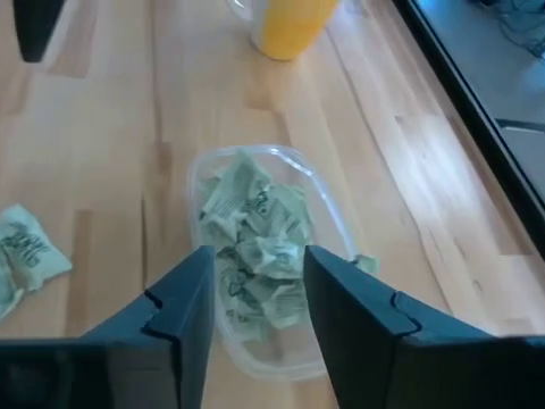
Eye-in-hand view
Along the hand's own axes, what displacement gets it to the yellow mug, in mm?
right by 39 mm, up by 94 mm, forward by 287 mm
